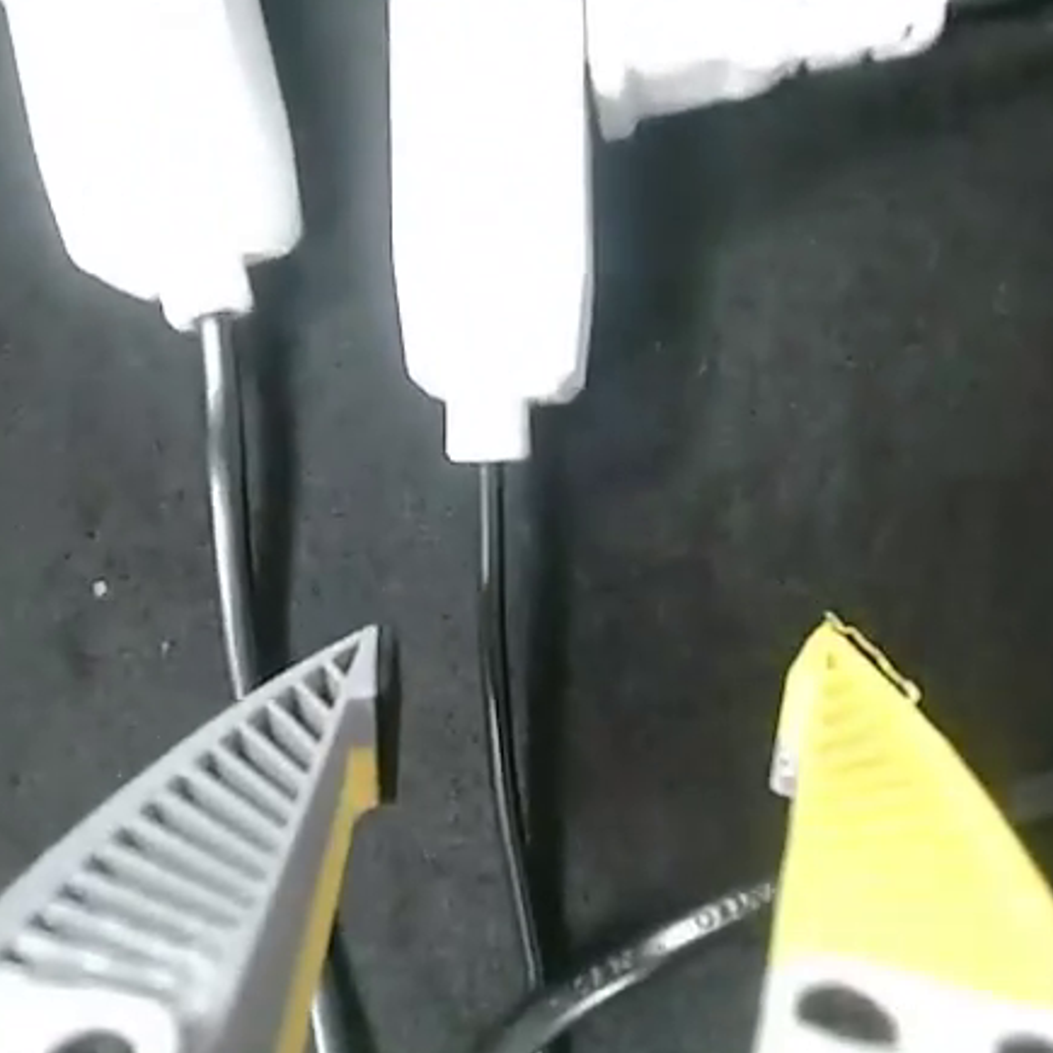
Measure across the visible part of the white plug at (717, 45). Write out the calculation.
True span ≈ 3.7 cm
Edges: (587, 45), (928, 45)
Apparent span = 928 - 587 = 341 px
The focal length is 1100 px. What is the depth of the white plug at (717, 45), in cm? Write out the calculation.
Depth = focal length * true span / apparent span = 1100 * 3.7 / 341 = 11.9 cm
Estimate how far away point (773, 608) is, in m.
0.133
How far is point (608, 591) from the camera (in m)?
0.138
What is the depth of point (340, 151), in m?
0.150
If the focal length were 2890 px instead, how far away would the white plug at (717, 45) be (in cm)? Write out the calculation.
Depth = focal length * true span / apparent span = 2890 * 3.7 / 341 = 31.4 cm
